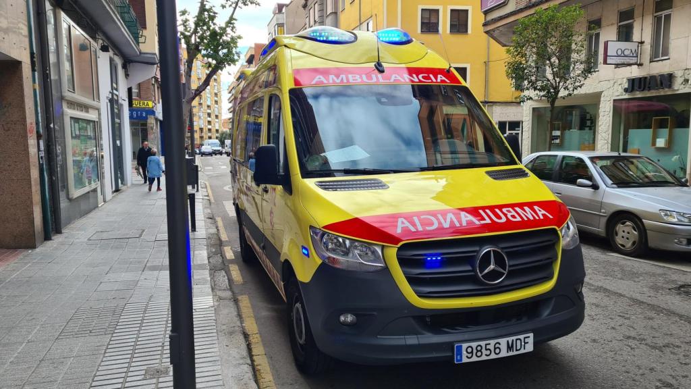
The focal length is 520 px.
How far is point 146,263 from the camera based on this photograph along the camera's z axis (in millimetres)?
7414

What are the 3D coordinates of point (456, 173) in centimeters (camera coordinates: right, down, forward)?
(86, -16, 406)

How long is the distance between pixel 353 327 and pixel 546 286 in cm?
131

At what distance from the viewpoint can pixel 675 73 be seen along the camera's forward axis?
1463 centimetres

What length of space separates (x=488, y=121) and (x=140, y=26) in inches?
848

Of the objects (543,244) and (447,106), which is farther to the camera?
(447,106)

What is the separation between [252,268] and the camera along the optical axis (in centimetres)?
757

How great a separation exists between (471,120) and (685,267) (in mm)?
4691

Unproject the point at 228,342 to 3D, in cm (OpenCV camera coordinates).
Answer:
(-104, 131, 465)

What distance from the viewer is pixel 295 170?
4035 millimetres

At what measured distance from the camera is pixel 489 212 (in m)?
3.43

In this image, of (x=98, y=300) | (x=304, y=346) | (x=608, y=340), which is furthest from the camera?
(x=98, y=300)

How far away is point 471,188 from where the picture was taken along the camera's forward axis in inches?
148

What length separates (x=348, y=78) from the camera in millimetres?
4551

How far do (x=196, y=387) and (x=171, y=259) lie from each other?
0.96 meters

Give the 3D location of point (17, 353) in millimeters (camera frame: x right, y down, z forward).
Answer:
(-2643, 1282, 4223)

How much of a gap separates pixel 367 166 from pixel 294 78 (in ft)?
3.66

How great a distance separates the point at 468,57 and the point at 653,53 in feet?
59.7

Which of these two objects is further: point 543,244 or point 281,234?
point 281,234

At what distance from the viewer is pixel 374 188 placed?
3.70m

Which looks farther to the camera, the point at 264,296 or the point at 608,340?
the point at 264,296

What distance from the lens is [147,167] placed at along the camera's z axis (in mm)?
18594

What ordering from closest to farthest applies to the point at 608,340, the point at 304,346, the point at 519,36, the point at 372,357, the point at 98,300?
1. the point at 372,357
2. the point at 304,346
3. the point at 608,340
4. the point at 98,300
5. the point at 519,36
